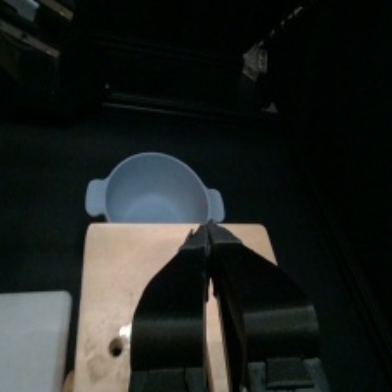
How much distance separates the camera from the spot at (160, 311) (cm)? Tell me briefly. Depth: 7.4 centimetres.
What's farther from the viewpoint: the spot at (172, 359) or the spot at (215, 229)? Tell me briefly. That would be the spot at (215, 229).
Estimate how far from the lens the spot at (189, 301) is. (Unit: cm) Tell me briefly. The spot at (189, 301) sits about 7.7 centimetres away.
Range to the spot at (273, 337) (cm)? Tell me briefly. 7.1 centimetres.
